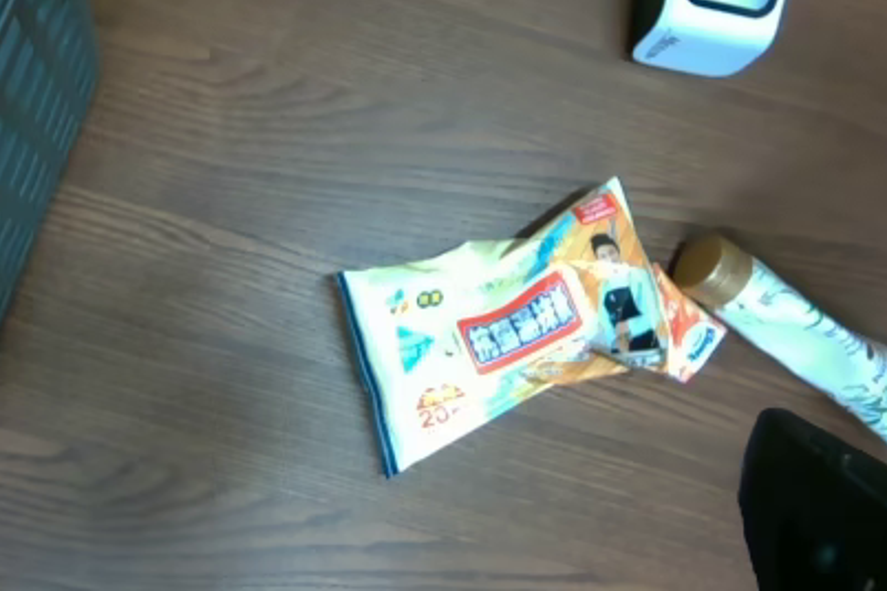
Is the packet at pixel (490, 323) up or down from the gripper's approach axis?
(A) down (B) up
A
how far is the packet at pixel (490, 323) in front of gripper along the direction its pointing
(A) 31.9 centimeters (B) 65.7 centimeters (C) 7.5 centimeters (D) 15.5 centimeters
A
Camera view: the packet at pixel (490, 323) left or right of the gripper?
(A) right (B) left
A
